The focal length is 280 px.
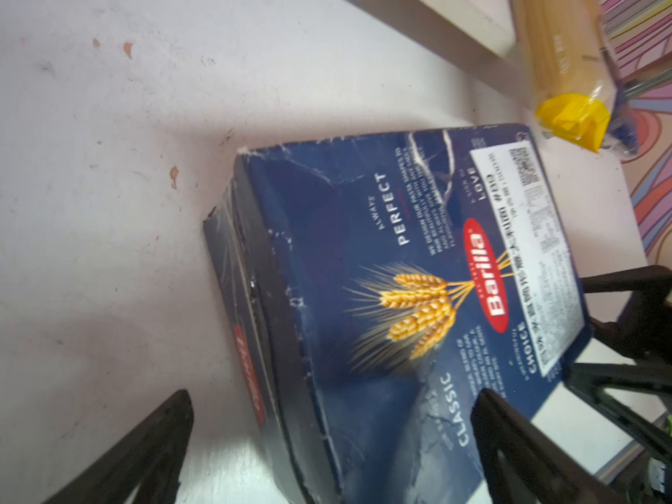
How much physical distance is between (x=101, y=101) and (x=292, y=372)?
0.14 m

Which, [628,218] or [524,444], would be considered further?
[628,218]

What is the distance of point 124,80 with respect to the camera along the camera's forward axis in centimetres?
13.0

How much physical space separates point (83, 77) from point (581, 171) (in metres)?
0.58

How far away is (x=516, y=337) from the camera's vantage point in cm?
14.2

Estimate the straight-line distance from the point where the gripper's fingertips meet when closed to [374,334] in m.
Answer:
0.03

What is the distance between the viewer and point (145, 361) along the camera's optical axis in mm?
118

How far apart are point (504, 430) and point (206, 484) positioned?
120mm

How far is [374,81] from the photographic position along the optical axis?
21.9 centimetres

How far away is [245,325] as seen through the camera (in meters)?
0.11

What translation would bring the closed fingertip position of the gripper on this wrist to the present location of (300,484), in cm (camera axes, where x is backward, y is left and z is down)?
(-0.7, 1.1, 3.0)

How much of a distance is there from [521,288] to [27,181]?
8.97 inches

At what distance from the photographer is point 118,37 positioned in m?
0.13

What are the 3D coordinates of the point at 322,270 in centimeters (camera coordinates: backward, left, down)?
(-9.2, 0.4, 0.6)

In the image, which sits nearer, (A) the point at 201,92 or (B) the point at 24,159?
(B) the point at 24,159

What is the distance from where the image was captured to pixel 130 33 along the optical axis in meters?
0.13

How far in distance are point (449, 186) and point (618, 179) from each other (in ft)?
2.08

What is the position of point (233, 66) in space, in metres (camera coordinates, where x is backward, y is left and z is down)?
(-0.159, 0.059, -0.100)

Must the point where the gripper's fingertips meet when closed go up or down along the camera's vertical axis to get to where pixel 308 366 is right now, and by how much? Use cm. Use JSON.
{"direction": "up", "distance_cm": 1.7}

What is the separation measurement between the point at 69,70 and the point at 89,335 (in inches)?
4.22

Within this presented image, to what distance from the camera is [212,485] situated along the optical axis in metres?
0.12

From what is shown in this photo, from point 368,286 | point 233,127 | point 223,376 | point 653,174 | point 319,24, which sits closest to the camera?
point 368,286

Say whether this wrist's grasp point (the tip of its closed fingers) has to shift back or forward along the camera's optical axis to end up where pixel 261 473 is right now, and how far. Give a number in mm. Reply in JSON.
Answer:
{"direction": "forward", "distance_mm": 37}

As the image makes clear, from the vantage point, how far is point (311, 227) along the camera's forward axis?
0.307ft

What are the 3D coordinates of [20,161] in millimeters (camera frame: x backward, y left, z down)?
(-106, 123, -33)

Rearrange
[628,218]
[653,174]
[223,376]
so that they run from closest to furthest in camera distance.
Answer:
[223,376] < [628,218] < [653,174]

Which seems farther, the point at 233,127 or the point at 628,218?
the point at 628,218
